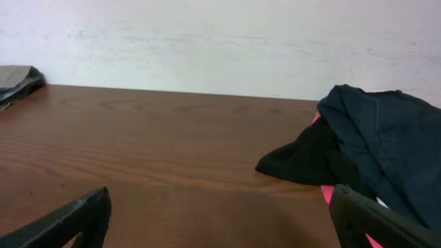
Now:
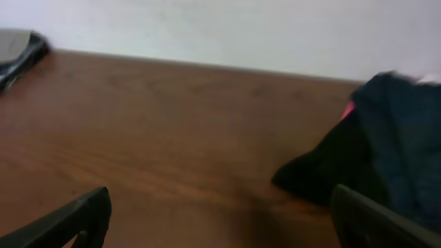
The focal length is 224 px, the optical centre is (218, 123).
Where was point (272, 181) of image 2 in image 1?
[256, 169]
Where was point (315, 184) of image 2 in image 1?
[294, 165]
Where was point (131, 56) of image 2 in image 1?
[123, 88]
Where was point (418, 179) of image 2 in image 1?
[378, 153]
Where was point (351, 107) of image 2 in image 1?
[318, 114]
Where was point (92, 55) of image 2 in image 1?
[86, 88]
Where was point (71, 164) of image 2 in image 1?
[62, 165]
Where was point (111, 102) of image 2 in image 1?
[104, 119]
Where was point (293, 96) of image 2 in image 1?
[268, 111]
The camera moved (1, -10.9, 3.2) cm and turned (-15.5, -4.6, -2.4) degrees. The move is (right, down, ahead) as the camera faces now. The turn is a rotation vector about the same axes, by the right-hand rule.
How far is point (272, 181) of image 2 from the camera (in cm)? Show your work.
In image 1: (256, 169)
Lens distortion: small
With the camera's turn undone = (256, 169) rotated by (15.5, 4.6, 2.4) degrees = (273, 110)
Disparity in y = 110 - 181 = -71 px
Pixels from centre = 110 - 123 = -13 px
Depth = (focal length · move down - pixels from centre · move ahead) / disparity = (224 · (-10.9) - (-13) · 3.2) / (-71) = (-2441.6 - (-41.6)) / (-71) = -2400 / (-71) = 33.8 cm
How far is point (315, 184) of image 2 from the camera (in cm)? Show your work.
In image 1: (294, 165)
Lens distortion: small
With the camera's turn undone = (294, 165) rotated by (15.5, 4.6, 2.4) degrees = (313, 108)
Disparity in y = 108 - 184 = -76 px
Pixels from centre = 108 - 123 = -15 px
Depth = (focal length · move down - pixels from centre · move ahead) / disparity = (224 · (-10.9) - (-15) · 3.2) / (-76) = (-2441.6 - (-48)) / (-76) = -2393.6 / (-76) = 31.5 cm
